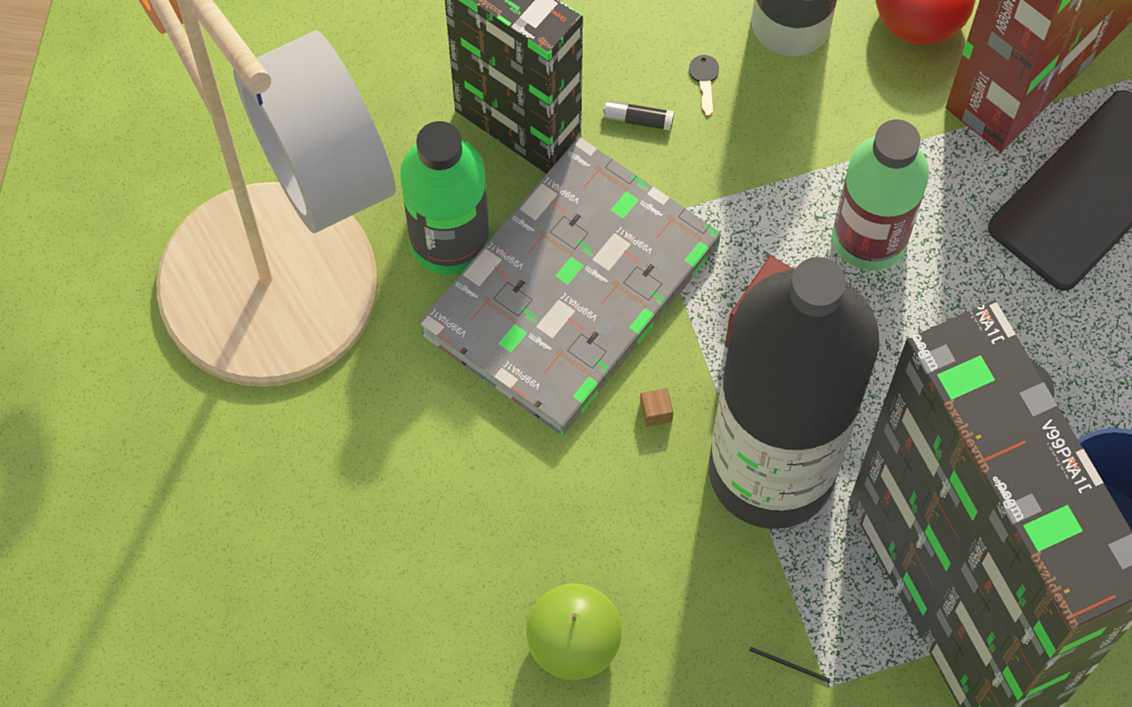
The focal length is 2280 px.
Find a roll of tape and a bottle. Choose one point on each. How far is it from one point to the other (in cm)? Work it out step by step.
Roll of tape: at (317, 133), depth ≈ 118.1 cm
Bottle: at (791, 393), depth ≈ 133.1 cm
Offset in the image plane ≈ 29.4 cm
Depth offset = 133.1 - 118.1 = 15.0 cm
Straight-line distance = √(offset in the image plane² + depth offset²) = √(29.4² + 15.0²) = 33.0 cm
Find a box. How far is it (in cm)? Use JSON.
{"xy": [518, 72], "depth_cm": 154.5}
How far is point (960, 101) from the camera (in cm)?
164.9
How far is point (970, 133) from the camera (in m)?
1.667
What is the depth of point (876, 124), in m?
1.670
